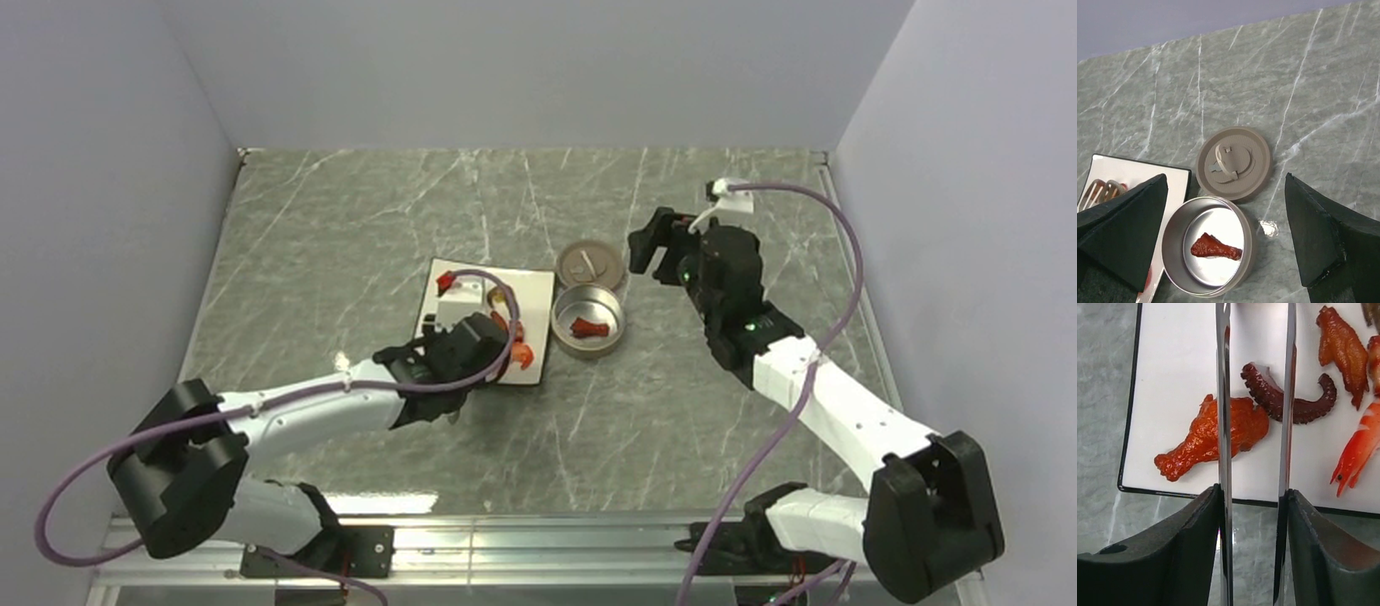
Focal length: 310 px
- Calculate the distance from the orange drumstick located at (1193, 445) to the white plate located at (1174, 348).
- Around 6.9cm
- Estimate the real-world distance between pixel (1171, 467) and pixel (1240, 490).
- Around 4.5cm
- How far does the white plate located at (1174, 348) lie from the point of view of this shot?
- Around 20.5cm
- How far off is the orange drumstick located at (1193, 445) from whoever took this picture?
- Around 18.4cm
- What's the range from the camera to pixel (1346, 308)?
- Around 18.8cm
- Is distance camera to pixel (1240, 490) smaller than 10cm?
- No
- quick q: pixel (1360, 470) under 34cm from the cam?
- Yes
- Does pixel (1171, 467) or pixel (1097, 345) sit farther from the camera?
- Pixel (1097, 345)
